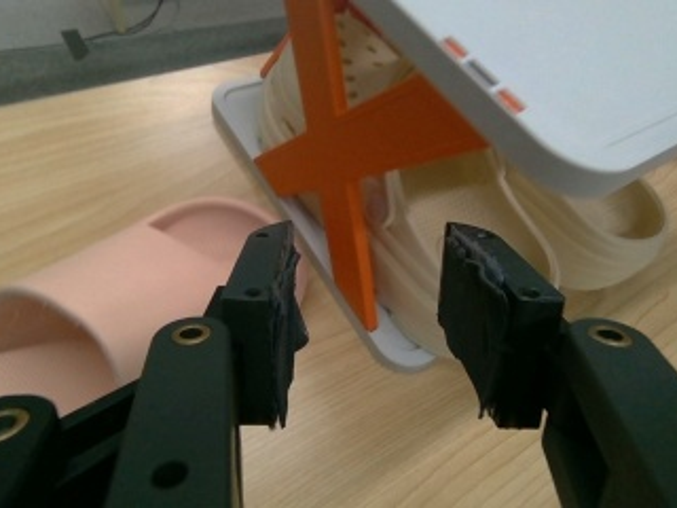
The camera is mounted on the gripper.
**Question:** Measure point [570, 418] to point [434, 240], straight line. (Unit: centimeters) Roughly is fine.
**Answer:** Around 20cm.

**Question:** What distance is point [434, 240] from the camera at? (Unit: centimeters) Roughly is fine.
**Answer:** Around 27cm.

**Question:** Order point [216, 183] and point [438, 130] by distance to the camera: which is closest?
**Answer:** Point [438, 130].

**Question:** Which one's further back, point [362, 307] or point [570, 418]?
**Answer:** Point [362, 307].

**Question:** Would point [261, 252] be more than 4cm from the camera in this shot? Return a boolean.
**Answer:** True

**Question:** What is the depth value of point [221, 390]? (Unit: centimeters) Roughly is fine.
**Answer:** Around 6cm.

